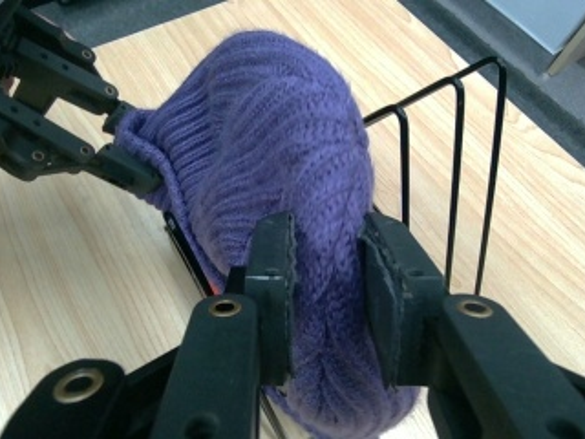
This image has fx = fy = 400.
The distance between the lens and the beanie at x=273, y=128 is 12.9cm.
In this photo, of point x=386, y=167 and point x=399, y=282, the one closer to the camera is point x=399, y=282.
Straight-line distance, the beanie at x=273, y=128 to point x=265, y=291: 6.9cm.
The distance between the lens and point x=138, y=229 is 31.7cm.
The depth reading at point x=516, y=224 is 33.8cm.
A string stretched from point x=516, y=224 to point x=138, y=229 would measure 31.6cm.
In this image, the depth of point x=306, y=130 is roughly 11.8cm.
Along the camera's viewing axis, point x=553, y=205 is 34.9cm out.
